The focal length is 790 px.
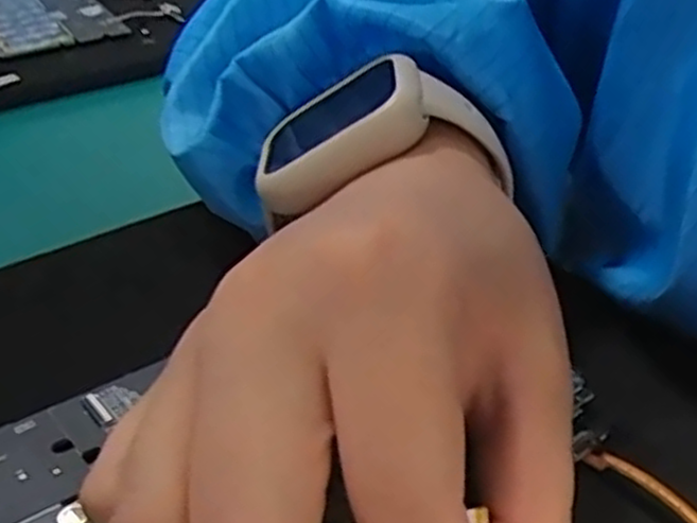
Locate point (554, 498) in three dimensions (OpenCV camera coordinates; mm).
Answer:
(37, 43, 139)

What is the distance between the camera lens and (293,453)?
0.383 feet

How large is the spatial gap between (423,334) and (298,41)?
0.409 ft

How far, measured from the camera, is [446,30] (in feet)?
0.680

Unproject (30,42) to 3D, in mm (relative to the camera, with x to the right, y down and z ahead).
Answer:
(-179, -122, 463)

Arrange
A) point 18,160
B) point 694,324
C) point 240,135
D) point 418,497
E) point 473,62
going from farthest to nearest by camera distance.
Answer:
point 18,160
point 240,135
point 473,62
point 694,324
point 418,497

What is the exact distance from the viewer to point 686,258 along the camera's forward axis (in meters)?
0.184

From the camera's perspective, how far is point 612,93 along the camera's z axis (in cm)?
22.8

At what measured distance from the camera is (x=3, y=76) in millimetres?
432

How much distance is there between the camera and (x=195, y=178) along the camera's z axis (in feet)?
0.769

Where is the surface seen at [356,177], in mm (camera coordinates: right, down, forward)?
(2, -20, 191)

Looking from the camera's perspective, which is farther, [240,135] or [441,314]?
[240,135]

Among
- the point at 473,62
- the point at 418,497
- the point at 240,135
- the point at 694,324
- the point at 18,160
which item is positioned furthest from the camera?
the point at 18,160

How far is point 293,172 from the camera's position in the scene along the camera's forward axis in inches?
7.68

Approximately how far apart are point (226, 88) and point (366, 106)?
44 millimetres

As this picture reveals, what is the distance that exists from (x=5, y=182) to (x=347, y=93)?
30.9 cm

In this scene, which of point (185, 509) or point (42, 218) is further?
point (42, 218)

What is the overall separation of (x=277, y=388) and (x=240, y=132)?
0.127 meters

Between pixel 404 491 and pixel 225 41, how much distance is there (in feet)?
0.530

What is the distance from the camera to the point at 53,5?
0.508 meters

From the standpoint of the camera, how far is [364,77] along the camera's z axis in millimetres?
216

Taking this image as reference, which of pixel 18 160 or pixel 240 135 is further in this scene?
pixel 18 160

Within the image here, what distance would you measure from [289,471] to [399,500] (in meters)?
0.017
